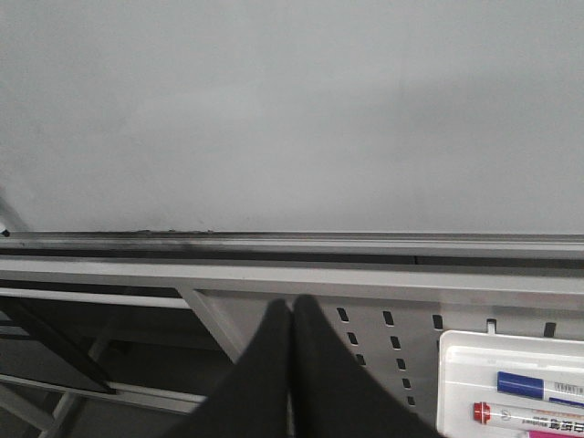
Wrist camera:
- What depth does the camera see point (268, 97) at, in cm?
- Approximately 23.8 centimetres.
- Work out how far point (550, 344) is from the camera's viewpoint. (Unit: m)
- Approximately 0.330 metres.
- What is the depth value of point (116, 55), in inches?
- Approximately 9.6 inches.
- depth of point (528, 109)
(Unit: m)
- Approximately 0.209 metres.
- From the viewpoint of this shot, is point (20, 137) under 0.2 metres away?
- Nope.
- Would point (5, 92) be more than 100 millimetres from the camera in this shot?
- Yep.
